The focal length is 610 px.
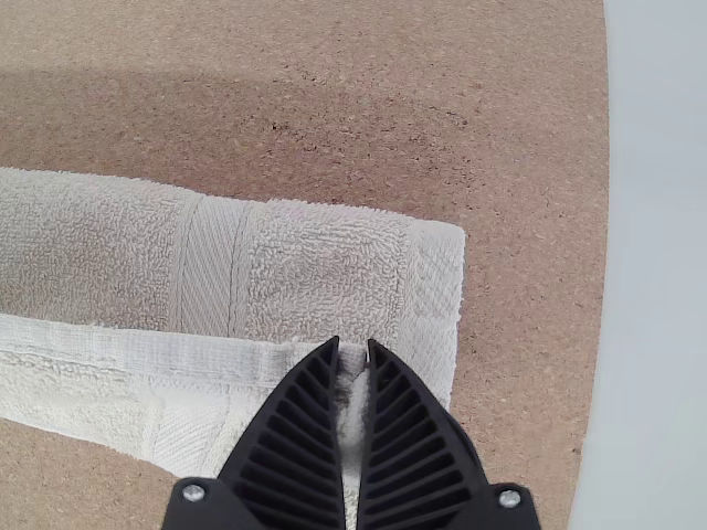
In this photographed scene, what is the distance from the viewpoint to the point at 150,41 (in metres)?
0.218

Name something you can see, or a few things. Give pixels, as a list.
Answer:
- towel [322, 260]

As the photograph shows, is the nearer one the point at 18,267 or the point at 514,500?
the point at 514,500

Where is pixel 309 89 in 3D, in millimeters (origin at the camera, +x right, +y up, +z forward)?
(-19, 71, 219)

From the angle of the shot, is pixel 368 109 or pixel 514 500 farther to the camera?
pixel 368 109

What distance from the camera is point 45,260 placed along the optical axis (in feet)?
0.638

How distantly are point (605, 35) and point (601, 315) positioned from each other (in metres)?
0.128

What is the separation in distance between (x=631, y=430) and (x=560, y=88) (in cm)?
14.0

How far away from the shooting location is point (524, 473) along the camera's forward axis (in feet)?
0.665

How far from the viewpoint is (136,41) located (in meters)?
0.218

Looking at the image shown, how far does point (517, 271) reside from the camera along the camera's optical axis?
213 millimetres

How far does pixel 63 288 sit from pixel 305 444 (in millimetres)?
126

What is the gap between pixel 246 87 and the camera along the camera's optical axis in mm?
218

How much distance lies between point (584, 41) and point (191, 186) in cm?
17.6

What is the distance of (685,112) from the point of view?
23.3 cm

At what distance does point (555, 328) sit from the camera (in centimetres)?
21.1

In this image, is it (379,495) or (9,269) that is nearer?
(379,495)

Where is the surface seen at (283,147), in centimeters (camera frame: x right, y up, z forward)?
(-2.8, 4.7, 21.5)
